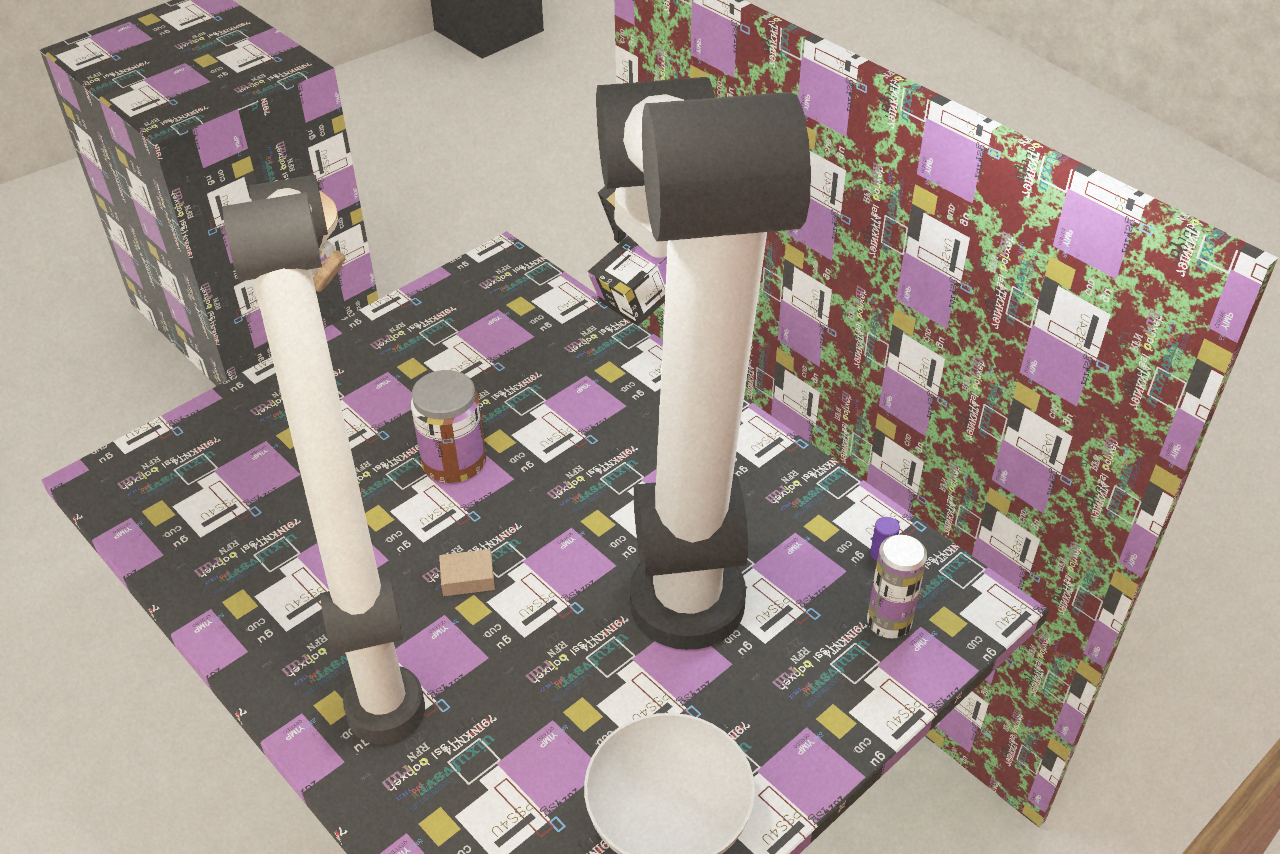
1. Which is farther out, the spot at pixel (189, 82) or the spot at pixel (594, 771)?
the spot at pixel (189, 82)
2. distance from camera to the spot at pixel (883, 792)?
2.36m
3. Is the box at (466, 572) nearer the camera than the spot at pixel (247, 282), or is it the reverse?
the box at (466, 572)
4. Where along the depth axis is the spot at pixel (423, 386), counting from the camera?
1.69m
5. Determine whether the can at (896, 586) is positioned at a distance of less than 0.75m from the camera.
no
6. Give the depth of the jar at (448, 426) relative to the camera.
1.68m
7. how far away is the bowl at (669, 787) from the box at (466, 572)
0.37m
8. Depth of the bowl at (669, 787) from the viewer?
1.43m
